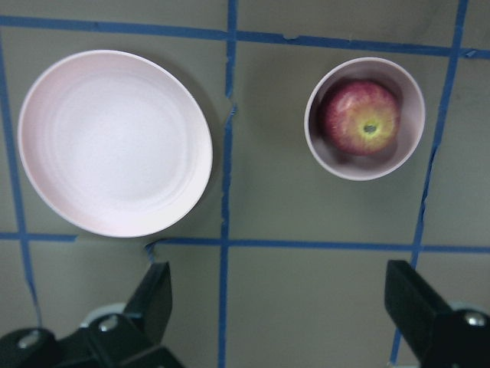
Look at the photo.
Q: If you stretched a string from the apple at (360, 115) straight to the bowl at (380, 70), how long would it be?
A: 6.1 cm
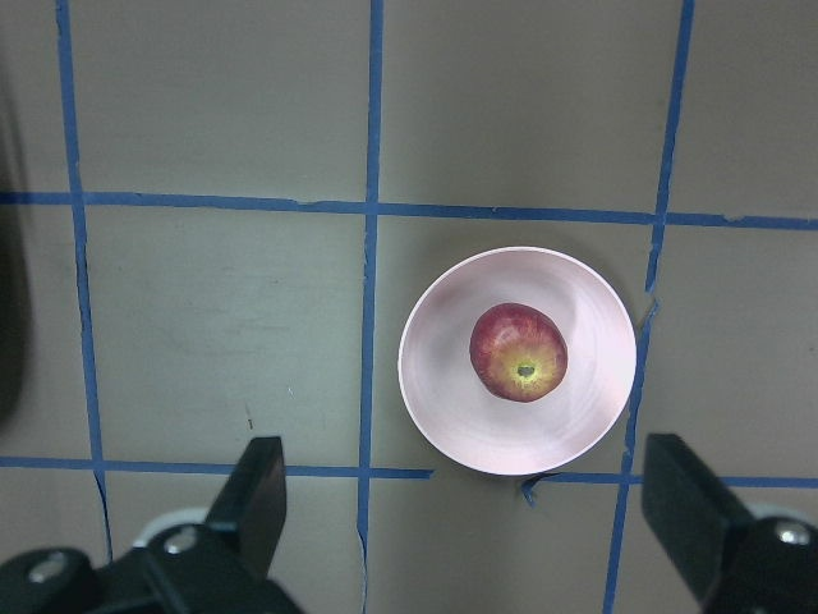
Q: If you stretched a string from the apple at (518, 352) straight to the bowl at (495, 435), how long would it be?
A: 11.6 cm
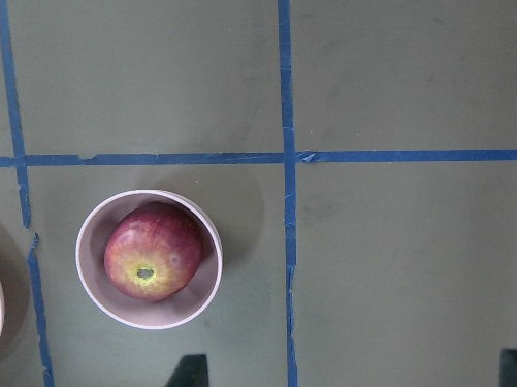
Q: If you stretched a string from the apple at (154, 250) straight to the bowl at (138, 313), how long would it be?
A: 7.4 cm
